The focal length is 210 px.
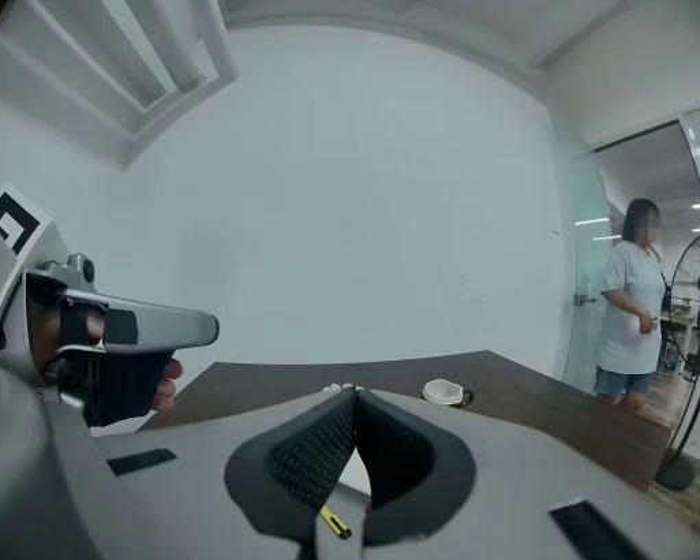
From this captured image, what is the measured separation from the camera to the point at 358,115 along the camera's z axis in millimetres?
800

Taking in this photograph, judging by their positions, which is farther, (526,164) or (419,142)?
(526,164)

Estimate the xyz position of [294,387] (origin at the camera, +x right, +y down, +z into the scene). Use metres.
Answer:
(-0.182, 0.344, 0.609)

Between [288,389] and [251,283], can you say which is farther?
[251,283]

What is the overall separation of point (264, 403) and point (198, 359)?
0.46 metres

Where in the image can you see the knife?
(334, 525)

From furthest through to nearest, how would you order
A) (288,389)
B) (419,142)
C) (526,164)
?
(526,164), (419,142), (288,389)

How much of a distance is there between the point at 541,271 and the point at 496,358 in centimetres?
66.1

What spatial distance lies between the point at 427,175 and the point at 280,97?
0.77 m

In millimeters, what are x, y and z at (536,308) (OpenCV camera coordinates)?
(1122, 162, 978)

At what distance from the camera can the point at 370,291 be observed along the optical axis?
32.57 inches

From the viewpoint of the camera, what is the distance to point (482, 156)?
900 millimetres

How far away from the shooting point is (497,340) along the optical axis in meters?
0.93

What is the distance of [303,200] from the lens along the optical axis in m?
0.78

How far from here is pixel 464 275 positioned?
89.0 cm

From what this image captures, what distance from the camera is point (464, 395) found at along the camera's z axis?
46.9 centimetres

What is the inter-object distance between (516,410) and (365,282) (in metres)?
0.67

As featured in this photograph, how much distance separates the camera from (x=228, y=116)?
0.71 meters
